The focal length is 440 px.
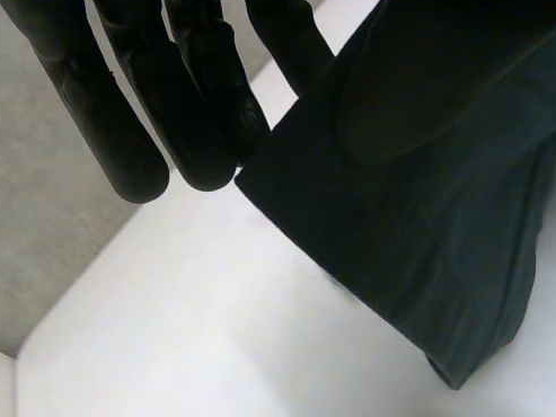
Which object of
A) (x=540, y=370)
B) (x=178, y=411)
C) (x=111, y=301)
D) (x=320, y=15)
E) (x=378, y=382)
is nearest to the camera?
(x=540, y=370)

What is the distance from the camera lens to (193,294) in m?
0.528

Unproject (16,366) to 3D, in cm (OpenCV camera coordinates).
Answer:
(-43.7, 26.5, 72.0)

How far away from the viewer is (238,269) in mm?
501

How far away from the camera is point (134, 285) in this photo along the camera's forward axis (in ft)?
2.083

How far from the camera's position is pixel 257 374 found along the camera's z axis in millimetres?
389

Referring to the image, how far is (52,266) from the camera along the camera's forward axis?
0.759 metres

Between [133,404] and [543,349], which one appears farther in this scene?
[133,404]

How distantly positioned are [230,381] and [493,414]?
22.3cm

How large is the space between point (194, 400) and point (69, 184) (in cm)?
48.1

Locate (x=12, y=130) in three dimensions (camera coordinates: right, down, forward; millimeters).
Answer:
(-421, -125, 676)

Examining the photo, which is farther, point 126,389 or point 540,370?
point 126,389

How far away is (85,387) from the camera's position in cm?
55.3

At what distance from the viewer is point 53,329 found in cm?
71.9

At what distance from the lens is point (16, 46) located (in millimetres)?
649

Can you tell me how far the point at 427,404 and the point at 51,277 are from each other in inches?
27.07

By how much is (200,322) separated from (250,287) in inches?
2.85

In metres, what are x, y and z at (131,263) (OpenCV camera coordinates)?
(-0.230, 0.086, 0.685)

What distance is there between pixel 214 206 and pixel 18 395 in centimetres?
41.8

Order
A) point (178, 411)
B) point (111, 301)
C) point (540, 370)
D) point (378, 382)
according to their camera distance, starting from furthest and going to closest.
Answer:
point (111, 301) → point (178, 411) → point (378, 382) → point (540, 370)

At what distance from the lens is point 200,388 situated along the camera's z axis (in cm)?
42.4

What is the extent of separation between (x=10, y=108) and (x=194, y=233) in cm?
36.2

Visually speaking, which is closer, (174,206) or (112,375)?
(112,375)
